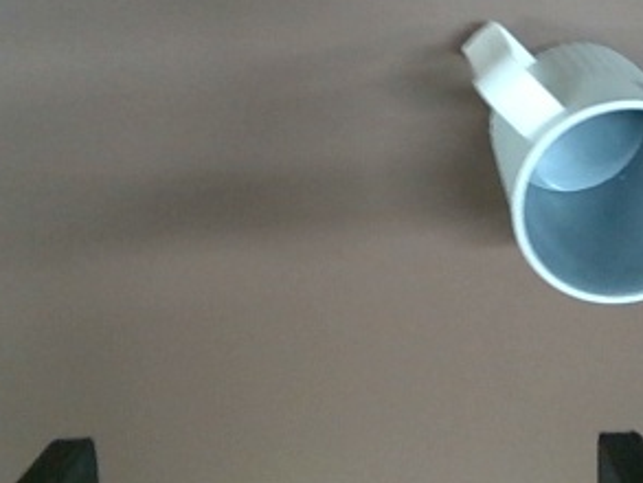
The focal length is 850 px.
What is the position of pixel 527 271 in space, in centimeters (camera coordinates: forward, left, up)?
(42.4, -10.4, -1.5)

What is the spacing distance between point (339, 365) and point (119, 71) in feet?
0.613

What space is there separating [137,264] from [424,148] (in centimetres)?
15.4

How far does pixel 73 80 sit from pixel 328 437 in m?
0.232

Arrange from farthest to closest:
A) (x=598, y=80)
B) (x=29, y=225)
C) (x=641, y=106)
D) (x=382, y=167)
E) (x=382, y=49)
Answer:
(x=29, y=225)
(x=382, y=167)
(x=382, y=49)
(x=598, y=80)
(x=641, y=106)

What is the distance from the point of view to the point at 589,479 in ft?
1.592

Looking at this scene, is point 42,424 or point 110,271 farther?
point 42,424

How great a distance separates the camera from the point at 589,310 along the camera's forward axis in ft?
1.420

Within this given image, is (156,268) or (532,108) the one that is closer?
(532,108)

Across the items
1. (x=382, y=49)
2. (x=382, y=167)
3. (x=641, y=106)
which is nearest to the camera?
(x=641, y=106)

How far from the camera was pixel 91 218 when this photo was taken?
0.425m

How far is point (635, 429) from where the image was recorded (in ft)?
1.529

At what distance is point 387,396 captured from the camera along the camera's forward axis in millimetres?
465

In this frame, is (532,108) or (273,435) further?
(273,435)

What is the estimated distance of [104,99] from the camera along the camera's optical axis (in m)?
0.395

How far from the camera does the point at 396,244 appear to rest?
421mm

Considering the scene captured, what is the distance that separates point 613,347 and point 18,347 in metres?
0.309

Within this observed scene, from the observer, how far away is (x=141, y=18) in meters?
0.376

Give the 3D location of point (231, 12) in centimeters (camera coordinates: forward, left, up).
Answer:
(37.1, 3.9, 10.1)

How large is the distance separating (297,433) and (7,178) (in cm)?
20.1

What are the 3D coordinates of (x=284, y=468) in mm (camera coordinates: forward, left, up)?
(493, 19, -124)

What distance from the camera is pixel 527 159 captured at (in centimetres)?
28.5

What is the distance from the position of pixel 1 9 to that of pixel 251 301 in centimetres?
18.1
